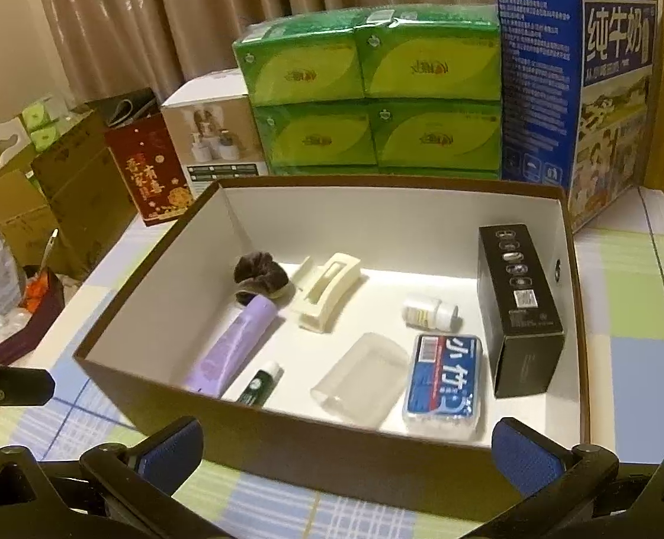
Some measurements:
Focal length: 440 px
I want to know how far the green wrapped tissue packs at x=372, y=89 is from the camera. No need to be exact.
Approx. 40 cm.
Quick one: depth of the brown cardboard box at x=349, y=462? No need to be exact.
Approx. 23 cm.
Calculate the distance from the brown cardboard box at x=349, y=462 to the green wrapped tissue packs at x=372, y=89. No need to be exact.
Approx. 33 cm.
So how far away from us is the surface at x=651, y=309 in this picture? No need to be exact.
Approx. 34 cm.
